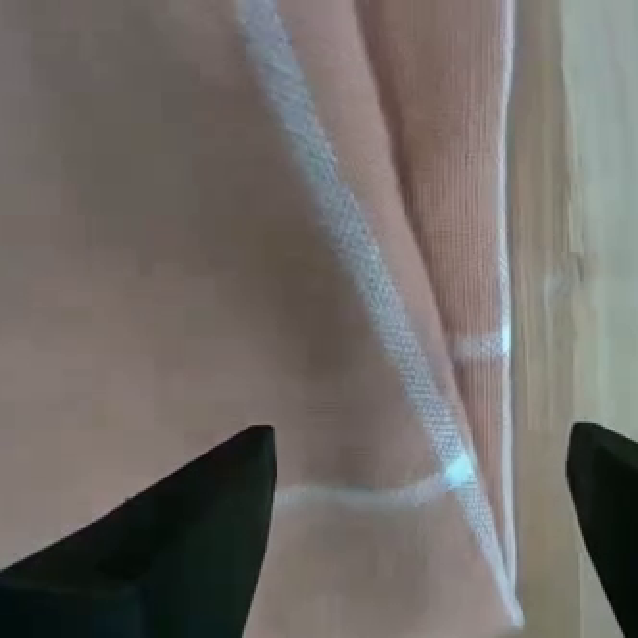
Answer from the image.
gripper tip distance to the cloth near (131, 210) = 3.4 in
